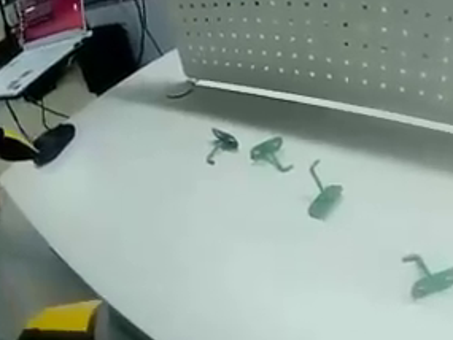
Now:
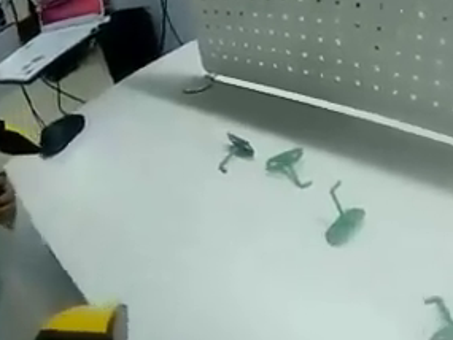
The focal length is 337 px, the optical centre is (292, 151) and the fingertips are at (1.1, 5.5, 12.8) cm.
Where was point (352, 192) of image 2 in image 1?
[330, 171]
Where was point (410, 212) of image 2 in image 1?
[385, 185]
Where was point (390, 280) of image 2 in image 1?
[370, 245]
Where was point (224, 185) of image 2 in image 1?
[212, 175]
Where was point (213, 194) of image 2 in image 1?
[201, 185]
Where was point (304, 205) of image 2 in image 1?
[287, 187]
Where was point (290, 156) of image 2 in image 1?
[271, 145]
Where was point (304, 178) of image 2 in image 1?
[285, 163]
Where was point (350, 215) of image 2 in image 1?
[329, 191]
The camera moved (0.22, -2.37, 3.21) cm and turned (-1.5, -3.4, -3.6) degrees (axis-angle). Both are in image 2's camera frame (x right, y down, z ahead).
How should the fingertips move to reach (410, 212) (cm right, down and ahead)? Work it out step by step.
In image 1: (385, 185)
Lens distortion: small
Without the rotation = (385, 185) rotated by (1.5, 3.4, 3.6) degrees = (405, 183)
Disparity in y = 183 - 212 = -29 px
Pixels from centre = 183 - 151 = 32 px
Depth = (focal length × move down - pixels from centre × move ahead) / disparity = (337 × (-2.37) - 32 × 3.21) / (-29) = (-798.69 - 102.72) / (-29) = -901.41 / (-29) = 31.1 cm
Right of the camera ≈ 11.6 cm
Down from the camera ≈ 5.9 cm
Offset = (right, down, depth) - fingertips = (11.6, 5.9, 31.1) - (1.1, 5.5, 12.8) = (10.5, 0.4, 18.3) cm
Between the fingers? no
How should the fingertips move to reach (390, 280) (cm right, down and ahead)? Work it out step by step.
In image 1: (370, 245)
Lens distortion: too large to triangulate
Depth by eye ≈ 25.5 cm
Right of the camera ≈ 8.1 cm
Down from the camera ≈ 10.6 cm
Offset = (right, down, depth) - fingertips = (8.1, 10.6, 25.5) - (1.1, 5.5, 12.8) = (7.0, 5.1, 12.7) cm
Between the fingers? no
